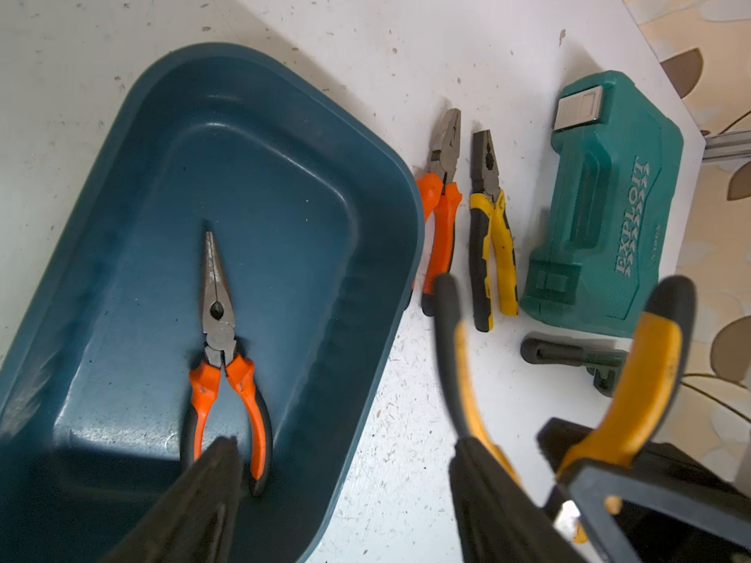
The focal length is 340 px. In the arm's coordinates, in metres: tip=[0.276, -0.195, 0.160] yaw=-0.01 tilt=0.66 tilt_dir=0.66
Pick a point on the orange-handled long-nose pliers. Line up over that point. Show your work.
Orange-handled long-nose pliers: pixel (223, 358)
Where the gripper would land: (236, 334)
Error right in the image ≈ -0.007 m
Error up in the image ≈ -0.013 m
Image right, in the arm's axes = (cos(yaw), sin(yaw)) = (cos(-0.01), sin(-0.01)) = (1.000, -0.010)
Image up, in the arm's axes = (-sin(yaw), cos(yaw)) = (0.010, 1.000)
Move = error right · image right + error up · image up = -0.007 · (1.000, -0.010) + (-0.013) · (0.010, 1.000) = (-0.007, -0.013) m
Target = tip + move = (0.276, -0.195) + (-0.007, -0.013) = (0.269, -0.208) m
Distance to move = √((-0.007)² + (-0.013)²) = 0.015 m
Lined up before moving (within 0.02 m)? 0.015 < 0.02, so yes
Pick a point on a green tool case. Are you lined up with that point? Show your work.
Green tool case: pixel (591, 278)
Where the gripper would land: (236, 334)
Error right in the image ≈ 0.331 m
Error up in the image ≈ 0.016 m
Image right, in the arm's axes = (cos(yaw), sin(yaw)) = (cos(-0.01), sin(-0.01)) = (1.000, -0.010)
Image up, in the arm's axes = (-sin(yaw), cos(yaw)) = (0.010, 1.000)
Move = error right · image right + error up · image up = 0.331 · (1.000, -0.010) + 0.016 · (0.010, 1.000) = (0.331, 0.013) m
Target = tip + move = (0.276, -0.195) + (0.331, 0.013) = (0.607, -0.182) m
Distance to move = √(0.331² + 0.013²) = 0.331 m
Lined up (within 0.02 m)? 0.331 ≥ 0.02, so no
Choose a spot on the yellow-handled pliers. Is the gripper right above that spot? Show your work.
Yellow-handled pliers: pixel (487, 199)
Where the gripper would land: (236, 334)
Error right in the image ≈ 0.220 m
Error up in the image ≈ 0.087 m
Image right, in the arm's axes = (cos(yaw), sin(yaw)) = (cos(-0.01), sin(-0.01)) = (1.000, -0.010)
Image up, in the arm's axes = (-sin(yaw), cos(yaw)) = (0.010, 1.000)
Move = error right · image right + error up · image up = 0.220 · (1.000, -0.010) + 0.087 · (0.010, 1.000) = (0.221, 0.085) m
Target = tip + move = (0.276, -0.195) + (0.221, 0.085) = (0.497, -0.110) m
Distance to move = √(0.221² + 0.085²) = 0.237 m
Lined up (within 0.02 m)? 0.237 ≥ 0.02, so no
